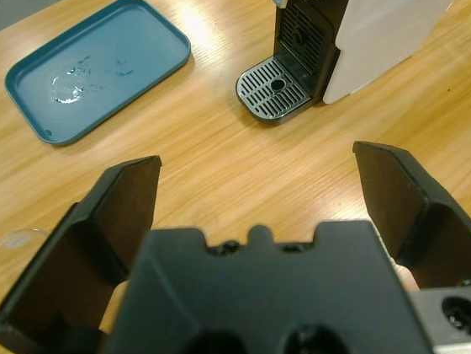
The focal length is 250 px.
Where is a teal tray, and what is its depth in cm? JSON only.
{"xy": [96, 65], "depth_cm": 35.9}
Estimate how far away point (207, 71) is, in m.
0.361
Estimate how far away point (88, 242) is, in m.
0.073
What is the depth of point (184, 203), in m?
0.296
